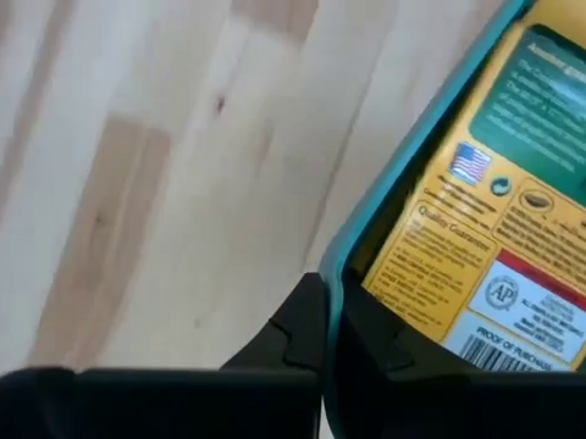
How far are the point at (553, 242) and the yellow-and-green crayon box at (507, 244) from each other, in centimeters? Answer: Straight line: 1.4 centimeters.
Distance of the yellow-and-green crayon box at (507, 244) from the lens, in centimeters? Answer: The depth is 11.1 centimeters.
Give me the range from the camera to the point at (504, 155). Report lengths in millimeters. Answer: It's roughly 111 millimeters from the lens.
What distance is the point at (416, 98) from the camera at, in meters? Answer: Its depth is about 0.242 meters.
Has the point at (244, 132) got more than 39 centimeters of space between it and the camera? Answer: No.
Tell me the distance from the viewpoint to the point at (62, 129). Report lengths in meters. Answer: Estimated at 0.212 meters.
